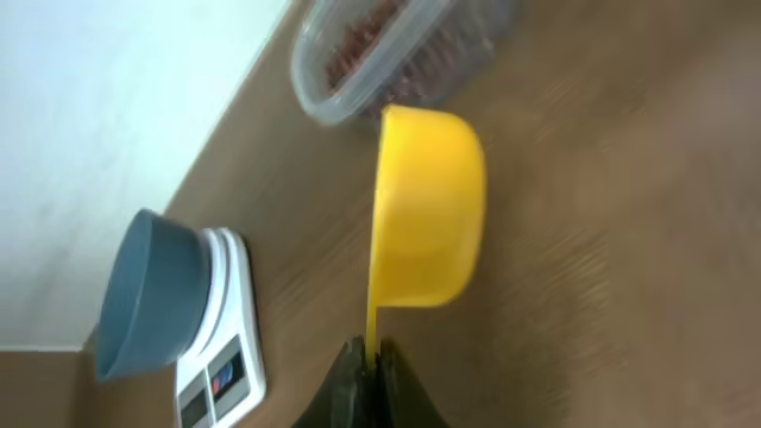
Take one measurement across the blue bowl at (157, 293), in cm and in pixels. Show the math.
Actual size ~ 14.2 cm
Edges: (134, 374), (177, 224)
Size in pixels = sqrt((177 - 134)**2 + (374 - 224)**2) = 156 px
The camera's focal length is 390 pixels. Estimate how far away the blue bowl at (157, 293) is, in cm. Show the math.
Depth = focal length * actual size / size in pixels = 390 * 14.2 / 156 = 35.5 cm
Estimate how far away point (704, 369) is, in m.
0.137
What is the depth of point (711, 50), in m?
0.162
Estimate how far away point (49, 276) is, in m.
0.804
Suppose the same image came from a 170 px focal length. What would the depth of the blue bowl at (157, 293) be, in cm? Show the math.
Depth = focal length * actual size / size in pixels = 170 * 14.2 / 156 = 15.5 cm
